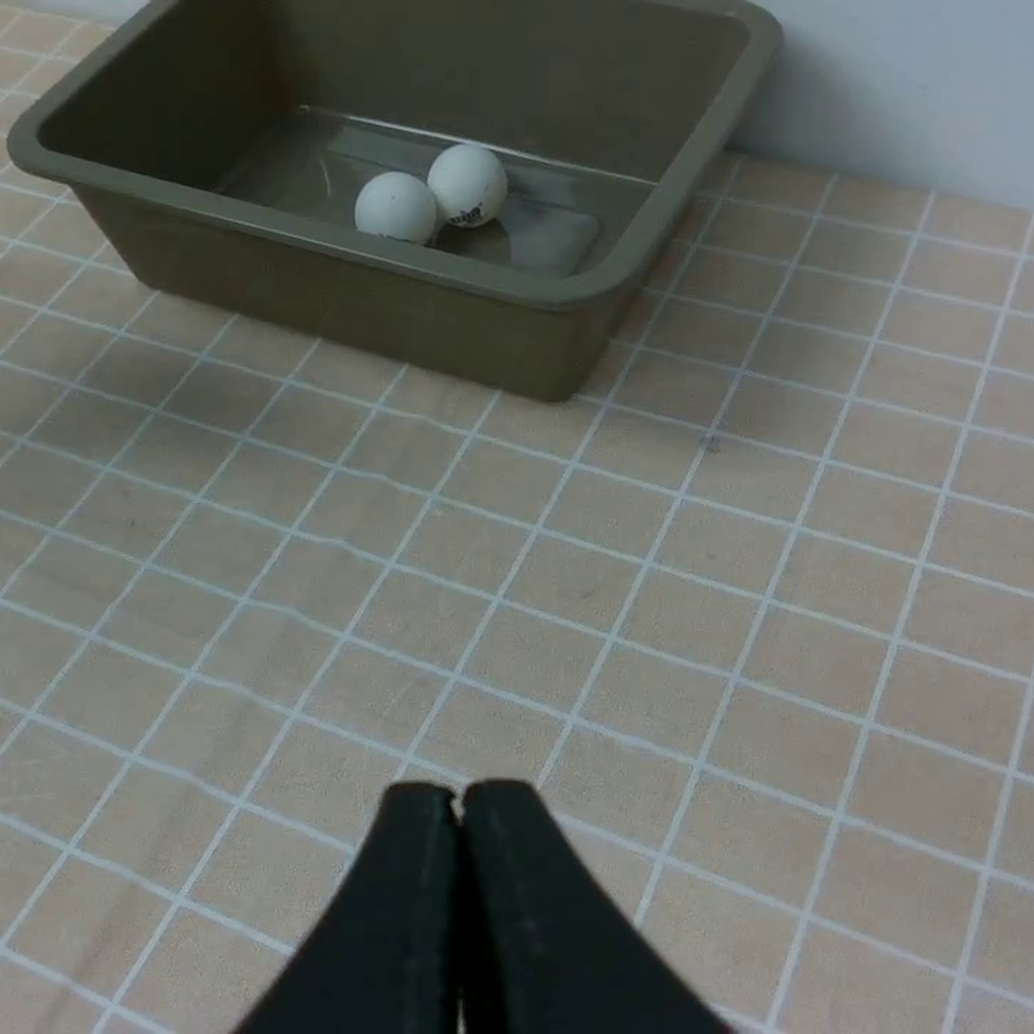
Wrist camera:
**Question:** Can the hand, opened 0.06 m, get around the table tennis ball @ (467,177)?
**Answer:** Yep.

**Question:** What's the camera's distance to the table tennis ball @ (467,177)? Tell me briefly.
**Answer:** The camera is 0.636 m from the table tennis ball @ (467,177).

